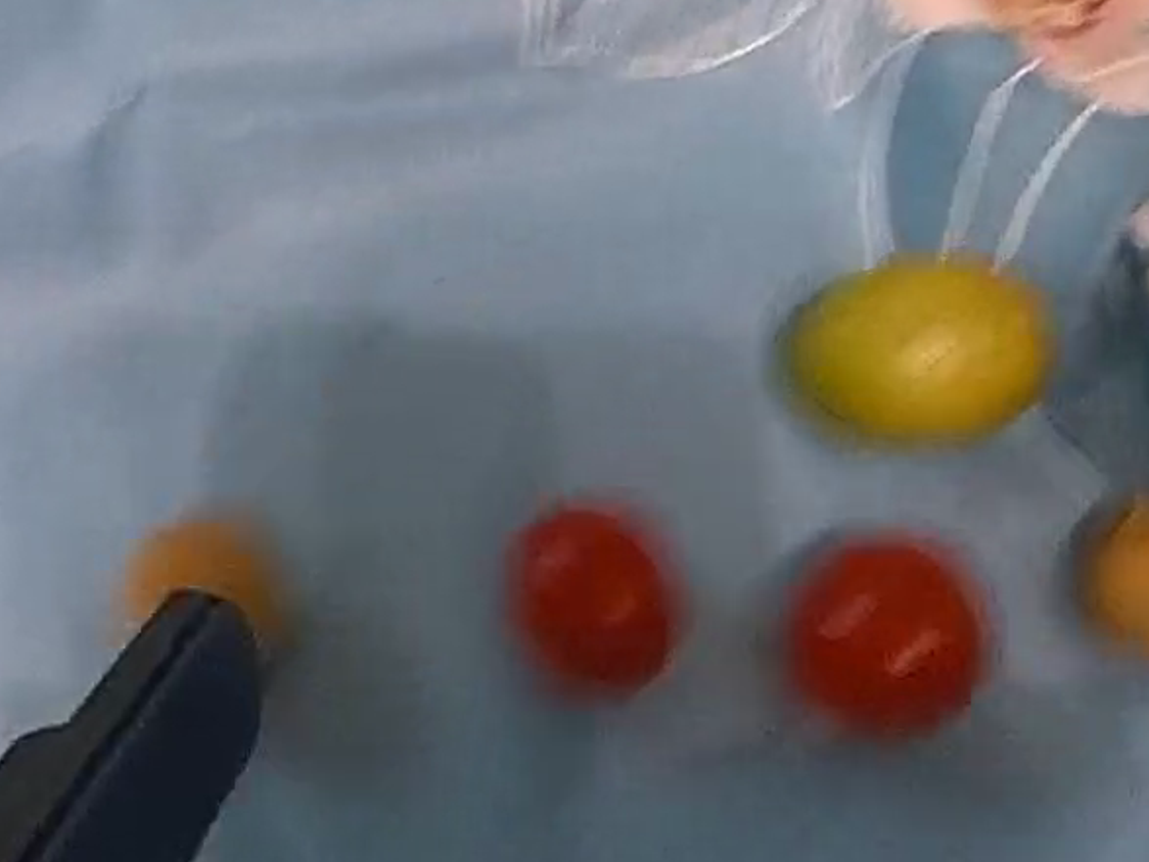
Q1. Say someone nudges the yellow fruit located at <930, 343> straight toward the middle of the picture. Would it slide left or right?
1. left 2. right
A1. 1

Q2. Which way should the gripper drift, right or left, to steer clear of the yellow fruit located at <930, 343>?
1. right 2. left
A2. 2

